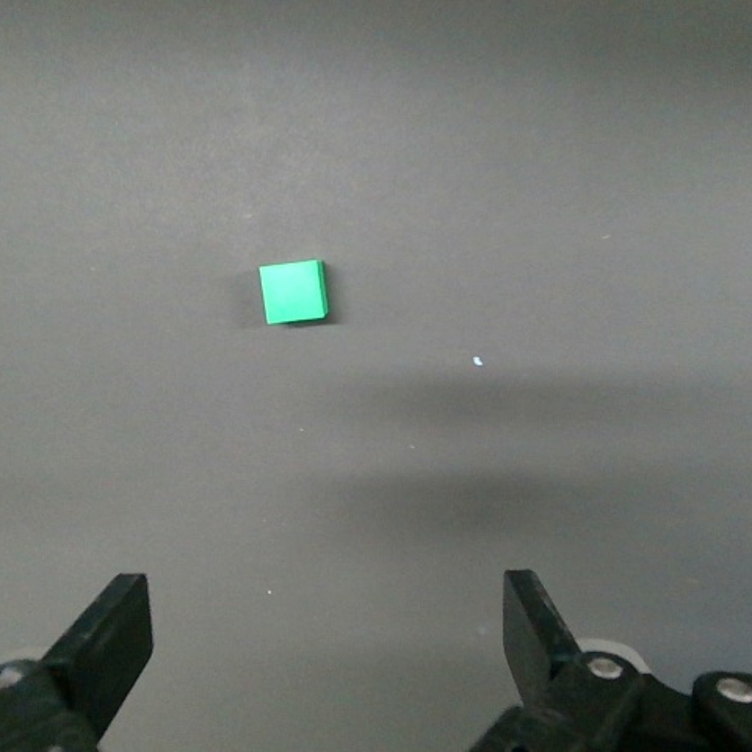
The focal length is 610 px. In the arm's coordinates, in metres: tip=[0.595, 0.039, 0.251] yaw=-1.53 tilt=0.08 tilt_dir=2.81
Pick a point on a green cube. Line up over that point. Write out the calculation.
Green cube: at (293, 289)
Spot straight below the gripper: (362, 413)
Offset right in the image: about -0.039 m
Offset up in the image: about 0.086 m
Image right, in the arm's axes = (cos(yaw), sin(yaw)) = (cos(-1.53), sin(-1.53)) = (0.041, -0.999)
Image up, in the arm's axes = (-sin(yaw), cos(yaw)) = (0.999, 0.041)
Move = offset right * image right + offset up * image up = -0.039 * (0.041, -0.999) + 0.086 * (0.999, 0.041) = (0.084, 0.042) m
New position = tip + move = (0.595, 0.039) + (0.084, 0.042) = (0.679, 0.081) m
Length of the move = sqrt(0.084^2 + 0.042^2) = 0.094 m
Lined up before moving (within 0.02 m)? 0.094 >= 0.02, so no
